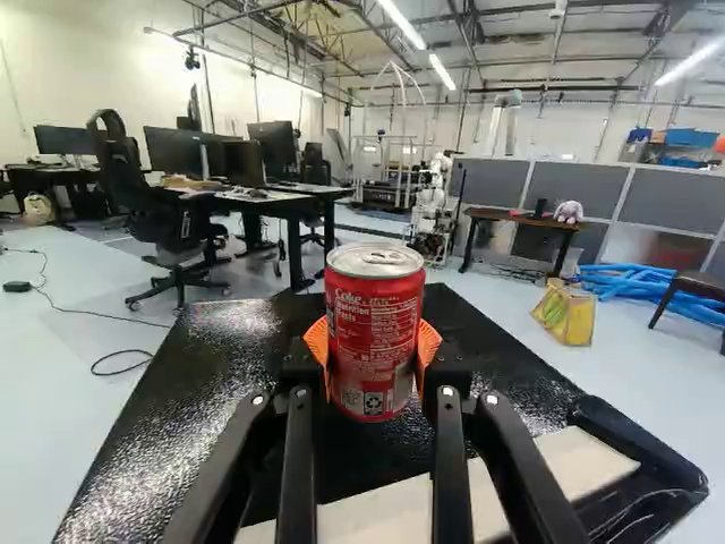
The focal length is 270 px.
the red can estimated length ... 0.108 m.
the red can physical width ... 0.050 m.
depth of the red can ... 0.136 m.
